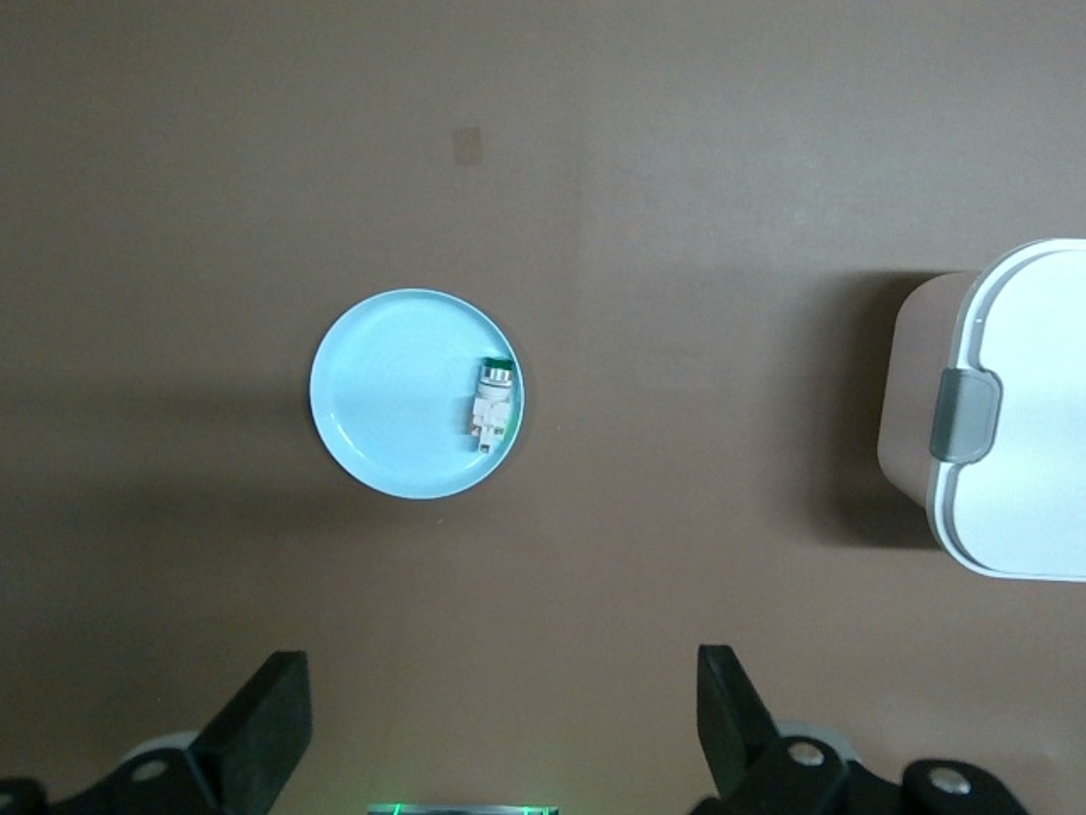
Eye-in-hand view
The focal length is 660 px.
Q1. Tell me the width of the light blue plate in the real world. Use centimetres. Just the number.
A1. 18.8

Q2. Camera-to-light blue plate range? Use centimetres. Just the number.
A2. 59.0

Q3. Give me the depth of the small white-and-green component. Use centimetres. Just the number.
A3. 55.4

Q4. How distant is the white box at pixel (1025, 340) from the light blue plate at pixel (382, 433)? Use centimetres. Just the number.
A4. 49.6

